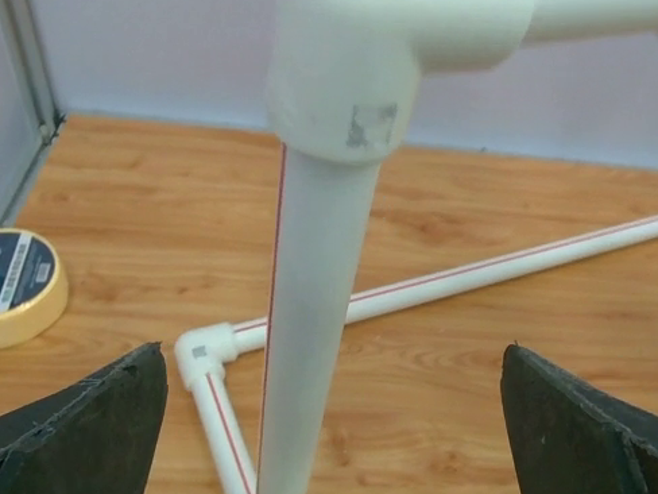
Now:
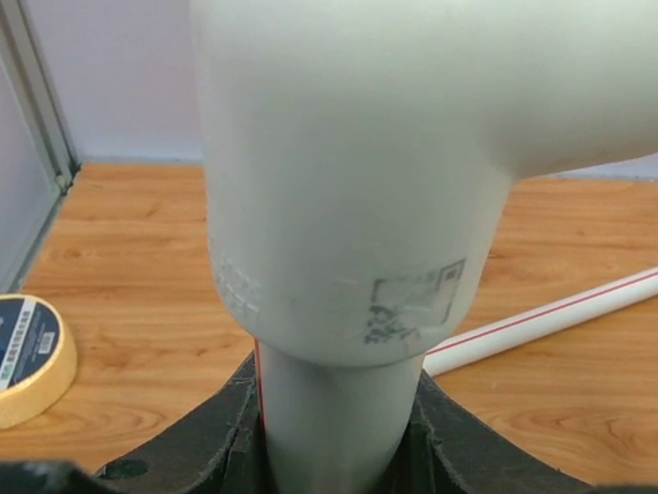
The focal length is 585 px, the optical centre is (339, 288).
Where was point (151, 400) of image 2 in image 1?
[138, 329]
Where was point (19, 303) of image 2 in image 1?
[16, 236]
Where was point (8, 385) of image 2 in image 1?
[9, 307]
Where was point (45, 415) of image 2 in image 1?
[39, 338]
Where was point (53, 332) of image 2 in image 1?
[49, 263]
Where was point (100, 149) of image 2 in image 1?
[84, 102]
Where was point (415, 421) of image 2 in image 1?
on the gripper
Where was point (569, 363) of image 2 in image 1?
[507, 314]
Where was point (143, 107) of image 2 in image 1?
[129, 64]
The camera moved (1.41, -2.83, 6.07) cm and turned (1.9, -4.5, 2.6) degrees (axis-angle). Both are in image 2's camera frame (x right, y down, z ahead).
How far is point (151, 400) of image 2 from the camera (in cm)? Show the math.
Same point in image 1: (138, 329)
Lens distortion: small
Without the rotation = (138, 329) rotated by (-1.9, 4.5, -2.6) degrees = (190, 355)
Parallax in y = 355 - 400 = -45 px
Pixels from centre = 355 - 288 = 67 px
Depth = (focal length * move down - pixels from centre * move ahead) / parallax = (585 * (-2.83) - 67 * 6.07) / (-45) = (-1655.55 - 406.69) / (-45) = -2062.24 / (-45) = 45.8 cm
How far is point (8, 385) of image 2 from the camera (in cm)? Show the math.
Same point in image 1: (9, 307)
Lens distortion: small
Without the rotation = (9, 307) rotated by (-1.9, 4.5, -2.6) degrees = (68, 339)
Parallax in x = 68 - 8 = 60 px
Pixels from centre = 68 - 339 = -271 px
Depth = (focal length * move right - pixels from centre * move ahead) / parallax = (585 * 1.41 - (-271) * 6.07) / 60 = (824.85 - (-1644.97)) / 60 = 2469.82 / 60 = 41.2 cm
